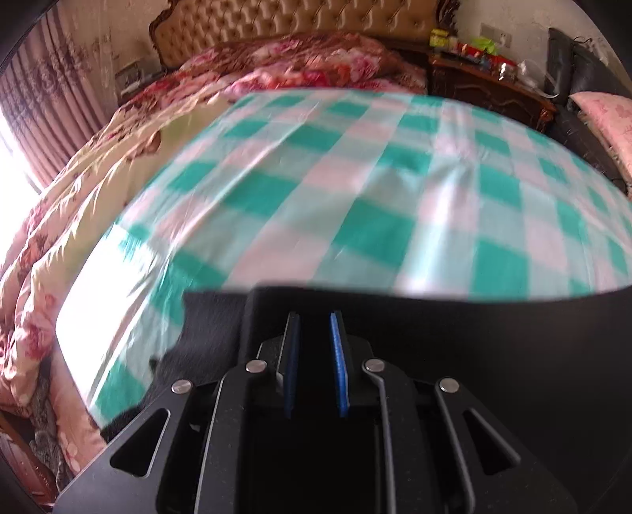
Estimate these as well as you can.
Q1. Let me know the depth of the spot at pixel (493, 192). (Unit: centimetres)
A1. About 20 centimeters.

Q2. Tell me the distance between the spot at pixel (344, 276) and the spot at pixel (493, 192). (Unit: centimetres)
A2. roughly 19 centimeters

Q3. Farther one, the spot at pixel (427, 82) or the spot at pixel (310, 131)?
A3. It would be the spot at pixel (427, 82).

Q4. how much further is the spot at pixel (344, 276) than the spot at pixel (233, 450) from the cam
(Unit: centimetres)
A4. 13 centimeters farther.

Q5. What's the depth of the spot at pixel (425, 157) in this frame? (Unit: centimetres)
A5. 24 centimeters.

